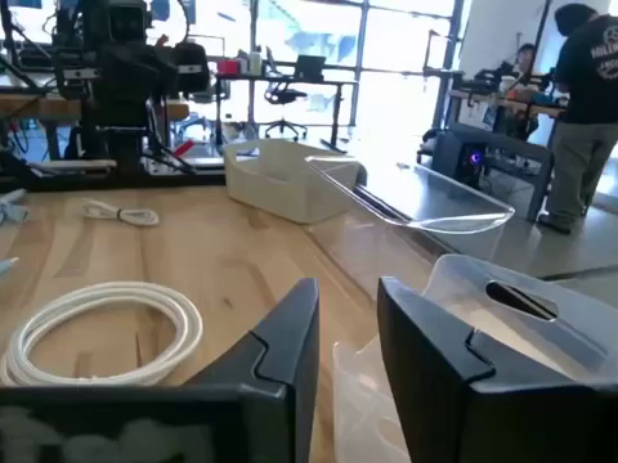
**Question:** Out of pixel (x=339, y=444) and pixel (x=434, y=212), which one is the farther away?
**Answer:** pixel (x=434, y=212)

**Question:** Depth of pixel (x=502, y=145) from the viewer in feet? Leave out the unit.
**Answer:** 9.6

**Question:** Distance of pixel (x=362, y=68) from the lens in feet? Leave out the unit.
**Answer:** 15.0

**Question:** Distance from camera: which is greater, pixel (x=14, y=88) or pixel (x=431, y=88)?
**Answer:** pixel (x=431, y=88)

